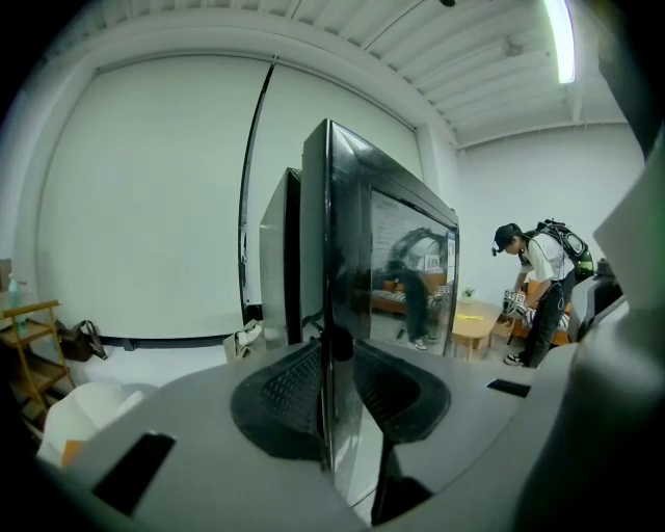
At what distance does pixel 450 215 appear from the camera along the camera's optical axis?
218 millimetres

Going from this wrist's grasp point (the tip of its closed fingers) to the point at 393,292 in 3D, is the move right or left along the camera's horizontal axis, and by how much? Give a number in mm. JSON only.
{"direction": "right", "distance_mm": 44}

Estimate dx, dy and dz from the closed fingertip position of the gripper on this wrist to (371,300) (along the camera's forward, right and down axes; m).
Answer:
(0.006, 0.021, -0.026)

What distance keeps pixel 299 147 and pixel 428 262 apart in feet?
3.71

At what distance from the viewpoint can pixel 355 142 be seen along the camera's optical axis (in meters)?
0.10

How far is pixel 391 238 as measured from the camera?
0.13 meters

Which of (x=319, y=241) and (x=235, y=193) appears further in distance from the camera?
(x=235, y=193)

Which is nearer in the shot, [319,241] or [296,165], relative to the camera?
[319,241]

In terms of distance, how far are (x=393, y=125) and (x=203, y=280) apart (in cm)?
219.5

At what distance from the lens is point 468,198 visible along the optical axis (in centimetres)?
186.7

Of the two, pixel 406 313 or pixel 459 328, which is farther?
pixel 459 328

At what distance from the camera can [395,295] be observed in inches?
5.18

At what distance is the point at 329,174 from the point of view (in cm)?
9.6

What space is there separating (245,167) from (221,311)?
82.1cm

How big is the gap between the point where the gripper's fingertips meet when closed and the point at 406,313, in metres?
0.07

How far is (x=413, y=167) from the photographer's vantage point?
146.2 cm

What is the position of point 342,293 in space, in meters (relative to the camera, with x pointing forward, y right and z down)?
(0.102, 0.006, 0.018)

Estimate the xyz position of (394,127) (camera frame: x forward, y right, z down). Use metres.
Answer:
(1.328, 0.668, -1.521)

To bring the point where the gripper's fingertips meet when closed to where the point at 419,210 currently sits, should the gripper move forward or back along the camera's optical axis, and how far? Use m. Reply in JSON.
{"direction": "forward", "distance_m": 0.037}

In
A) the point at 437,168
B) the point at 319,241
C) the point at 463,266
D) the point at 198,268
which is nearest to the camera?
the point at 319,241

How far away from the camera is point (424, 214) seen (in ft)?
0.50

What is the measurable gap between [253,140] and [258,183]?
293 millimetres

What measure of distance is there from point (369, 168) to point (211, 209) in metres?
0.90

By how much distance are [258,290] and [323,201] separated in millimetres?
897

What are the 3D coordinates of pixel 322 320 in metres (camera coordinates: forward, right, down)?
(0.099, -0.007, 0.036)

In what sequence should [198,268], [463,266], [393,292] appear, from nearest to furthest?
1. [393,292]
2. [198,268]
3. [463,266]

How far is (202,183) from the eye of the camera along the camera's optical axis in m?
0.63
